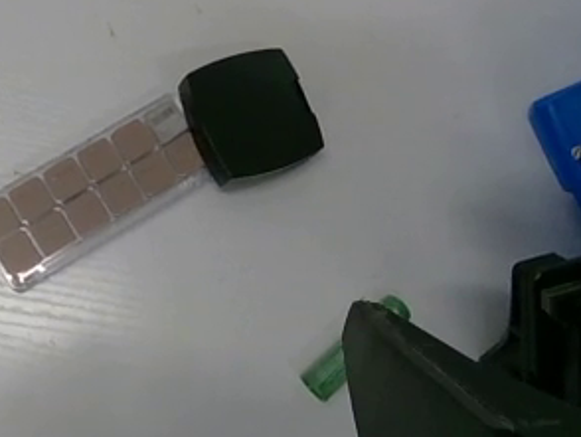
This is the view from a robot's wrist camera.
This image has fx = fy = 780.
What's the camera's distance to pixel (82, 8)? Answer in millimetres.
~424 mm
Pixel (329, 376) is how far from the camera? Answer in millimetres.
~416 mm
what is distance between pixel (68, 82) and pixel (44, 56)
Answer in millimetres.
~20 mm
